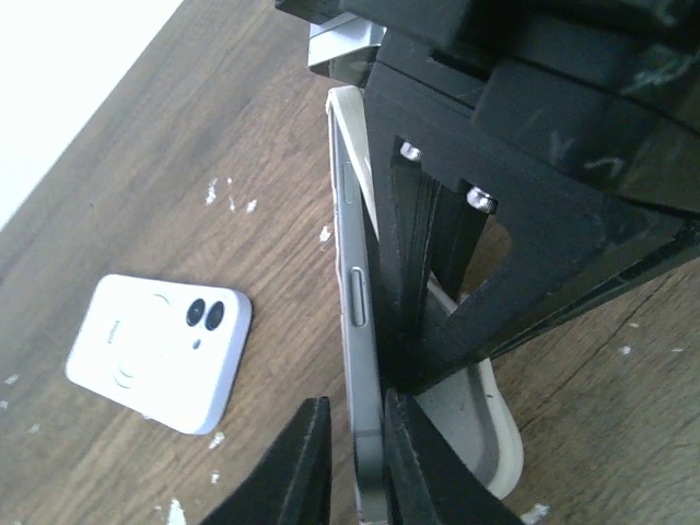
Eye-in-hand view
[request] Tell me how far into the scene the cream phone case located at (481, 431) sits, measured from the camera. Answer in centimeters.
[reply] 10.3 centimeters.
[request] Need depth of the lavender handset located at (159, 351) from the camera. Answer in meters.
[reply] 0.242 meters.
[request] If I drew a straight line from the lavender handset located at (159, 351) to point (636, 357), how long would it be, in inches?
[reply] 9.0 inches.
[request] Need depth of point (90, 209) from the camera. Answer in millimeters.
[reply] 386 millimeters.
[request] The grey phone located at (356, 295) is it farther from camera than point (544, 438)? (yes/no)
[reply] No.
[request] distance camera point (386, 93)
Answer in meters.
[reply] 0.091 meters.
